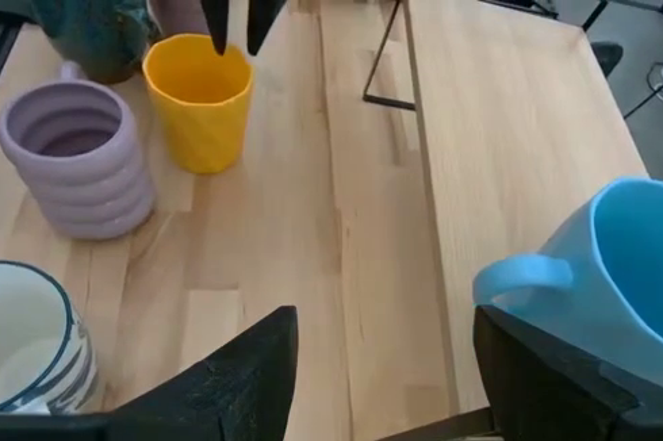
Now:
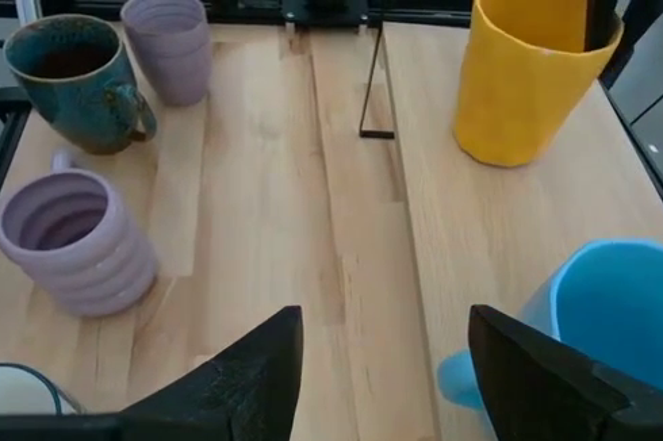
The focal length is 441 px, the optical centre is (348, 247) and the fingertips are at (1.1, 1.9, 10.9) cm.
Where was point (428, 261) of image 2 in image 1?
[444, 207]
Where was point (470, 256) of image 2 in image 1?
[483, 206]
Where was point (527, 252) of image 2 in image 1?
[533, 205]
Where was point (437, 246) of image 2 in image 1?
[453, 194]
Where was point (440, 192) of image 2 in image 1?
[457, 145]
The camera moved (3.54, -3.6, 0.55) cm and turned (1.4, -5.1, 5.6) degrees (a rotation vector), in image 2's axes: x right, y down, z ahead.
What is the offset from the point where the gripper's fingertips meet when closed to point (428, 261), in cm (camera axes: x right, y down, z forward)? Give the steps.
Same point in image 1: (444, 207)
Lens distortion: small
Without the rotation = (444, 207) rotated by (-1.4, 5.1, -5.6) degrees = (482, 206)
Parallax in y = 206 - 261 = -55 px
Pixels from centre = 206 - 247 = -41 px
Depth = (focal length * move down - pixels from centre * move ahead) / parallax = (441 * (-3.6) - (-41) * 0.55) / (-55) = (-1587.6 - (-22.55)) / (-55) = -1565.05 / (-55) = 28.5 cm
Right of the camera = (x - centre x) * depth / focal length = (428 - 348) * 28.5 / 441 = 5.2 cm
Down from the camera = (y - centre y) * depth / focal length = (261 - 247) * 28.5 / 441 = 0.9 cm
Offset = (right, down, depth) - fingertips = (5.2, 0.9, 28.5) - (1.1, 1.9, 10.9) = (4.1, -1.0, 17.6) cm
Is that point where the fingertips would close? no
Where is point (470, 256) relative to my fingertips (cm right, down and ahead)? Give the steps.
Same point in image 1: (483, 206)
Lens distortion: small
Without the rotation = (483, 206) rotated by (-1.4, 5.1, -5.6) degrees = (522, 200)
Parallax in y = 200 - 256 = -56 px
Pixels from centre = 200 - 247 = -47 px
Depth = (focal length * move down - pixels from centre * move ahead) / parallax = (441 * (-3.6) - (-47) * 0.55) / (-56) = (-1587.6 - (-25.85)) / (-56) = -1561.75 / (-56) = 27.9 cm
Right of the camera = (x - centre x) * depth / focal length = (470 - 348) * 27.9 / 441 = 7.7 cm
Down from the camera = (y - centre y) * depth / focal length = (256 - 247) * 27.9 / 441 = 0.6 cm
Offset = (right, down, depth) - fingertips = (7.7, 0.6, 27.9) - (1.1, 1.9, 10.9) = (6.6, -1.3, 17.0) cm
Is that point where the fingertips would close? no
